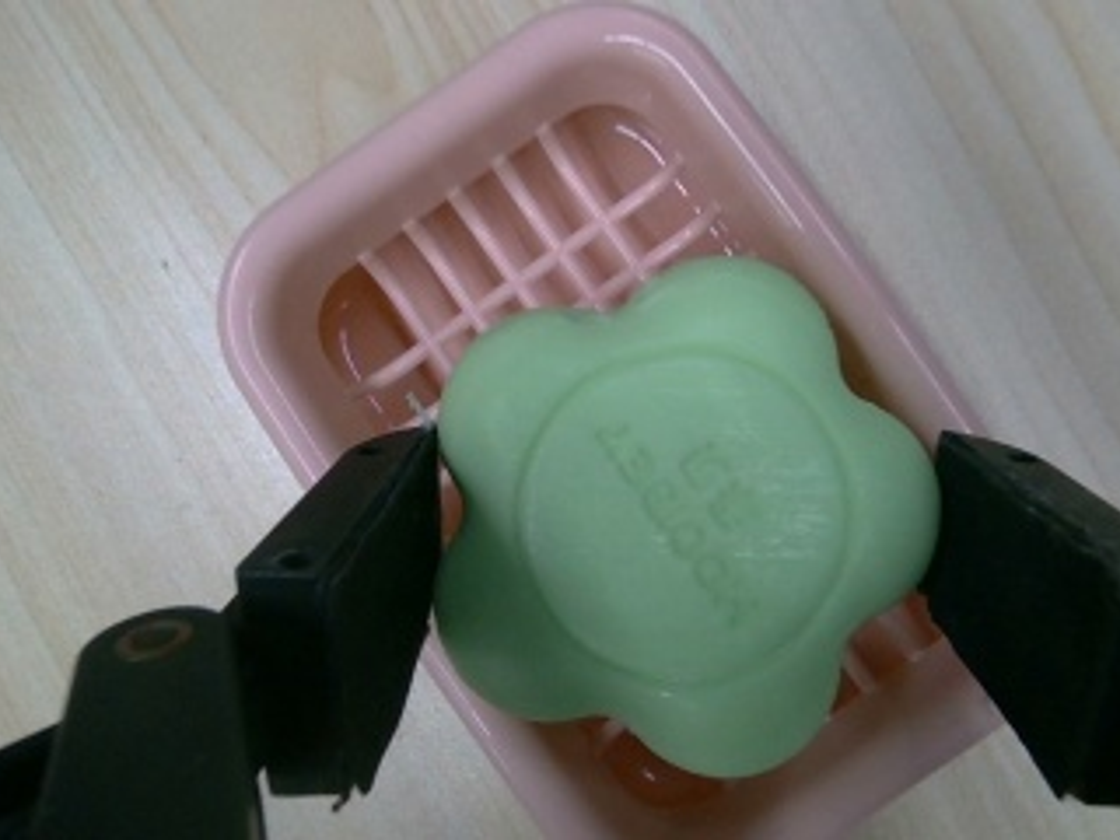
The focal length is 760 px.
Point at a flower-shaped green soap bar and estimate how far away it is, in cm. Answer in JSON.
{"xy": [698, 526], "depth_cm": 8.8}
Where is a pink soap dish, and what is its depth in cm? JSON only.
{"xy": [586, 166], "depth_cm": 12.0}
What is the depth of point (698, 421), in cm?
7.8
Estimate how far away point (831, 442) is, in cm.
7.8
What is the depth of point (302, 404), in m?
0.112
